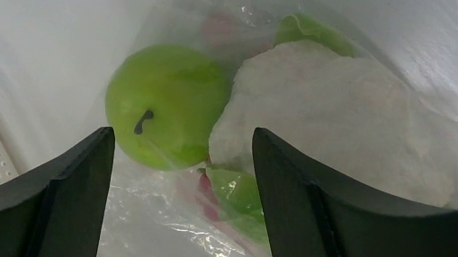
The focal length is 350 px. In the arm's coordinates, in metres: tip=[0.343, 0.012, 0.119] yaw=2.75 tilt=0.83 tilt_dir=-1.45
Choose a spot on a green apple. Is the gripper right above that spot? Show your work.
Green apple: at (165, 108)
Spot straight below the gripper: (222, 114)
Error right in the image ≈ -0.032 m
Error up in the image ≈ 0.002 m
Image right, in the arm's axes = (cos(yaw), sin(yaw)) = (cos(2.75), sin(2.75)) = (-0.924, 0.382)
Image up, in the arm's axes = (-sin(yaw), cos(yaw)) = (-0.382, -0.924)
Move = error right * image right + error up * image up = -0.032 * (-0.924, 0.382) + 0.002 * (-0.382, -0.924) = (0.029, -0.014) m
Target = tip + move = (0.343, 0.012) + (0.029, -0.014) = (0.372, -0.002) m
Length of the move = sqrt(0.029^2 + (-0.014)^2) = 0.032 m
Lined up (within 0.02 m)? 0.032 >= 0.02, so no
